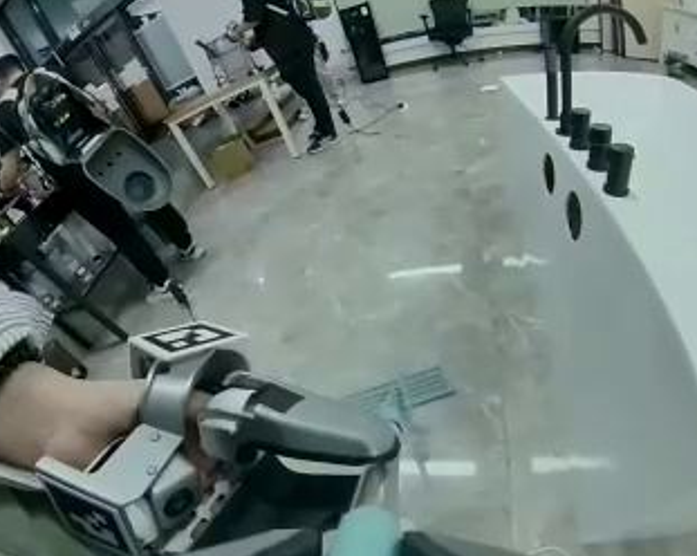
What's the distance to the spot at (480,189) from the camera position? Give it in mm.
approx. 1747 mm
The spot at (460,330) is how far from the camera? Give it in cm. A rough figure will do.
approx. 110 cm
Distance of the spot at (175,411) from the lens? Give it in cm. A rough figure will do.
approx. 15 cm
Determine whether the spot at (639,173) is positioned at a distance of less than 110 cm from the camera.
yes
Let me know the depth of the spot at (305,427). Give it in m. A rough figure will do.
approx. 0.16 m
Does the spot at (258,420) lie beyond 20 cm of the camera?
no
